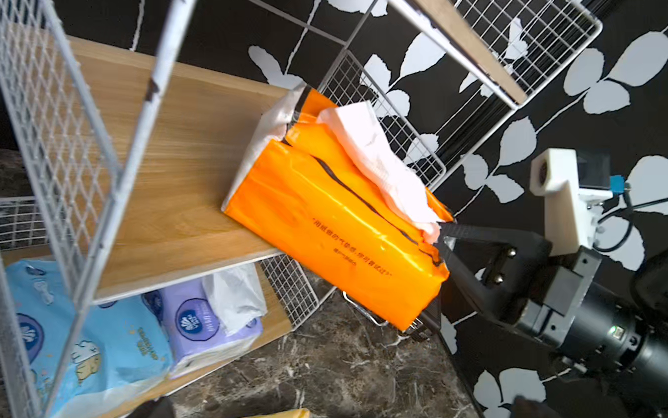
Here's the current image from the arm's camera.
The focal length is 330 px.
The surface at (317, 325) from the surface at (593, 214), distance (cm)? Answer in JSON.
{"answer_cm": 40.9}
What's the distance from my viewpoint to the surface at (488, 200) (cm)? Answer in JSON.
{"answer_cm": 76.9}
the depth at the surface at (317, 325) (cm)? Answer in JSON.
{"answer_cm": 54.2}
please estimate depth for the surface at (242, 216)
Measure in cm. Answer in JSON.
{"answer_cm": 22.2}
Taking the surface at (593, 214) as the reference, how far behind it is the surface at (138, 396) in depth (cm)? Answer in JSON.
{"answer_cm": 8.1}
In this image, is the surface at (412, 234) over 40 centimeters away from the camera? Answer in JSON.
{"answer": false}
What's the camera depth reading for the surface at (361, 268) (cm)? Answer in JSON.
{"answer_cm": 23.0}
